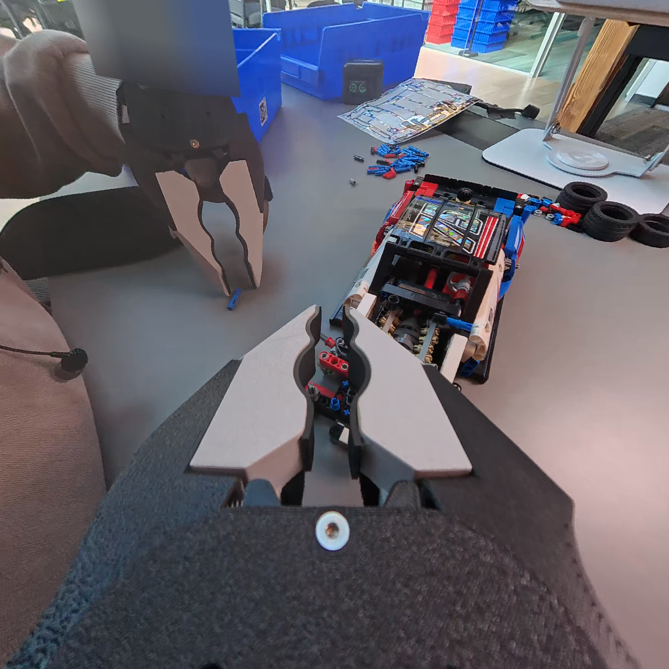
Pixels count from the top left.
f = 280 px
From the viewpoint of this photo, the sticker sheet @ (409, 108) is 490mm away.
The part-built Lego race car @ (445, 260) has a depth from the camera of 185mm.
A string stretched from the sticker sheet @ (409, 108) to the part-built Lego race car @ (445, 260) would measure 464mm.
